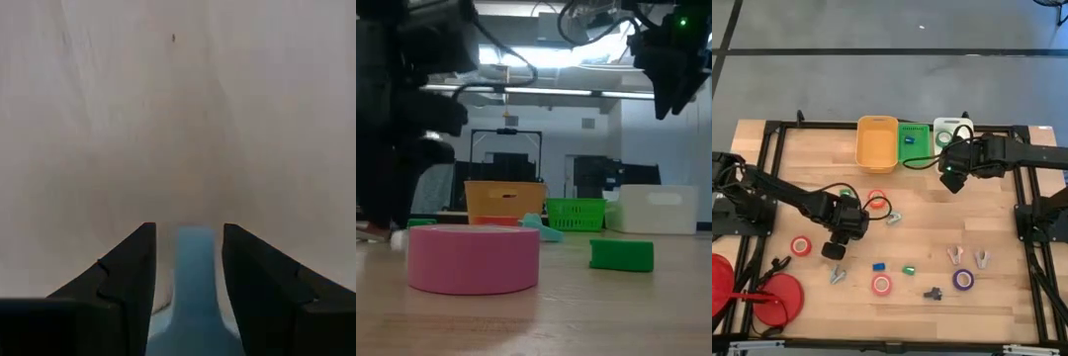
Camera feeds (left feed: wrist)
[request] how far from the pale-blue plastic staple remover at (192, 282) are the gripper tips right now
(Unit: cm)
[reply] 2.5
